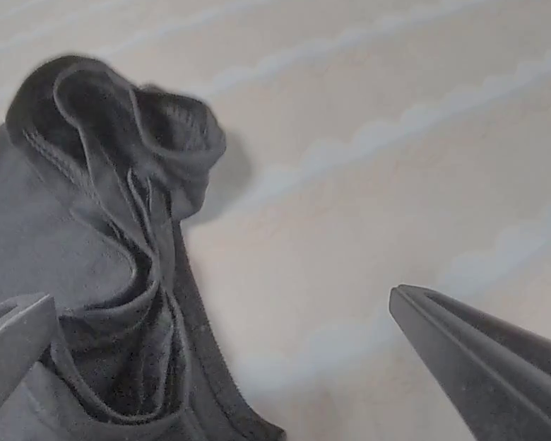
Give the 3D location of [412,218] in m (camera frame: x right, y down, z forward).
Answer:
(0.059, 0.001, 0.159)

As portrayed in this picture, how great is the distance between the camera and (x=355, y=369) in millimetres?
135

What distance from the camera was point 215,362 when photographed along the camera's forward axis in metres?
0.131

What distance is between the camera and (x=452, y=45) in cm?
20.5

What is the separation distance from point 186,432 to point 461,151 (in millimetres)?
164

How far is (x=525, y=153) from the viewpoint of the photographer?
0.547 feet

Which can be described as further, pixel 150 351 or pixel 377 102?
pixel 377 102

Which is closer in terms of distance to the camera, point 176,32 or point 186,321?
point 186,321

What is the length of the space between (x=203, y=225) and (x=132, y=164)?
0.138ft

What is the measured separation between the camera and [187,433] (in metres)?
0.115

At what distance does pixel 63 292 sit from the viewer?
0.130 m

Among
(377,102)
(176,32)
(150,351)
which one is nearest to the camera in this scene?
(150,351)

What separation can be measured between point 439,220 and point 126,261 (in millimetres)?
129

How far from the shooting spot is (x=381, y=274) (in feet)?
0.492

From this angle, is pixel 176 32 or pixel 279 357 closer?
pixel 279 357

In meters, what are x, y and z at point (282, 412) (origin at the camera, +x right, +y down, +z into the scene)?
(0.004, 0.069, 0.131)

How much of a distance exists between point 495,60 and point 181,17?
0.730ft

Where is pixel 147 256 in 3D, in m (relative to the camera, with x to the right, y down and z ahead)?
(-0.048, 0.015, 0.138)

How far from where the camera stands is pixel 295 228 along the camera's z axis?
16.2 cm

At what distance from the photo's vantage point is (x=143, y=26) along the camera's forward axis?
0.789ft

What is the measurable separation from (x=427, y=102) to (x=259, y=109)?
9.2 cm

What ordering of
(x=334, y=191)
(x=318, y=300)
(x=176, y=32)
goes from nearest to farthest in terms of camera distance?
(x=318, y=300), (x=334, y=191), (x=176, y=32)

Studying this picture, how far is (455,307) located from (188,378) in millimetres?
84
